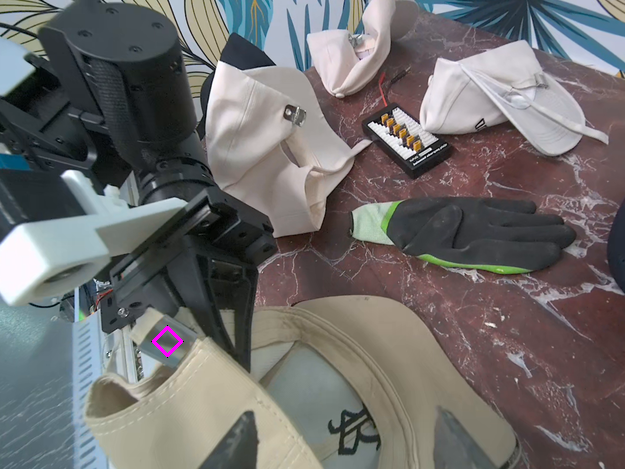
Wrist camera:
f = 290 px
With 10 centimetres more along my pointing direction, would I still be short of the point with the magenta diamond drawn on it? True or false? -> False
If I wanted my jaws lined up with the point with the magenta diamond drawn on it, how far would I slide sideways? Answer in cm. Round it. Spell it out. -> Nine centimetres left
